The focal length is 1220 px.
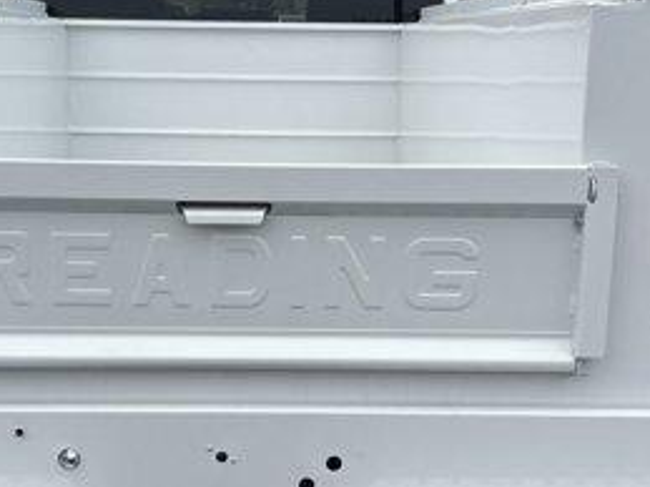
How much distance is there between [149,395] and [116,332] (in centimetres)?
15

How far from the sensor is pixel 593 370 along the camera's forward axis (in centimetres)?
264

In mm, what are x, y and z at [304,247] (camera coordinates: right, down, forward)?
(-43, 9, 2554)

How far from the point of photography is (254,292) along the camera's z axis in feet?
8.37

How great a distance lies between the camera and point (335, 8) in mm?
5381

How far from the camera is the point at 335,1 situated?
538 centimetres

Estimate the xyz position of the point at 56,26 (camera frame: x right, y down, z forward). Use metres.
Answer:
(-0.99, -0.80, 4.50)

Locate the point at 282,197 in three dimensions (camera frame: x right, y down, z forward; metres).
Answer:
(-0.09, -0.09, 2.50)

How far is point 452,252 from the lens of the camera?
2582 millimetres

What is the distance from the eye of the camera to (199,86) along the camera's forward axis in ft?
14.5

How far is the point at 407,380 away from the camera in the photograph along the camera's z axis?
2595 millimetres

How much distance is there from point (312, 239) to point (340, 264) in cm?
8

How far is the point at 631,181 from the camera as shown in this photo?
2.58 meters

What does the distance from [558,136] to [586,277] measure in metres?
0.37

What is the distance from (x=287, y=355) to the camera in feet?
8.36
